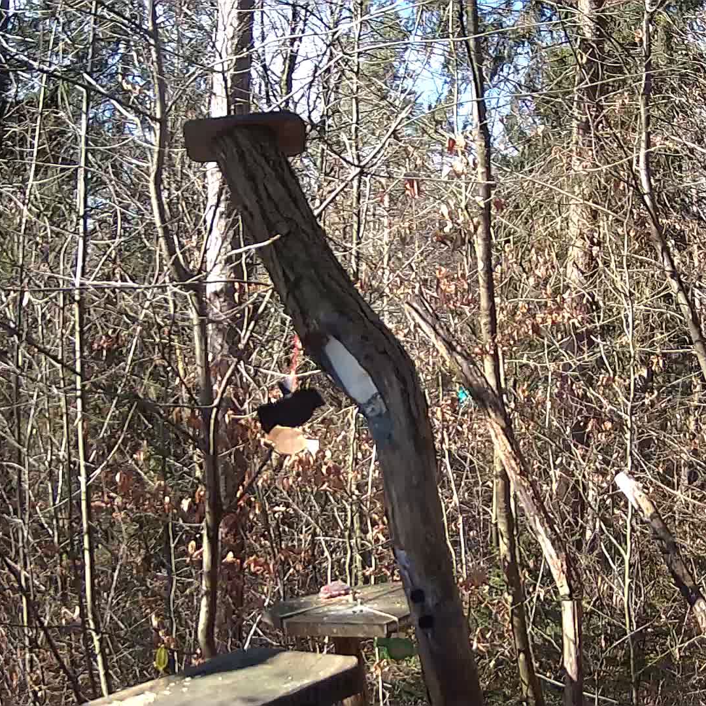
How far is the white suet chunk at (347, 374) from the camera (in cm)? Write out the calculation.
Opposite edges: (328, 337), (373, 397)
Actual span ≈ 20.3 cm
Span in the image = √((373 − 328)² + (397 − 337)²) = 75 px
Focal length ≈ 1050 px
Distance = focal length × actual span ÷ span in the image = 1050 × 20.3 ÷ 75 = 284.2 cm
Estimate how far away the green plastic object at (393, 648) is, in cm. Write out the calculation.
Opposite edges: (378, 648), (415, 648)
Actual span ≈ 14.6 cm
Span in the image = 415 − 378 = 37 px
Distance = focal length × actual span ÷ span in the image = 1050 × 14.6 ÷ 37 = 414.3 cm
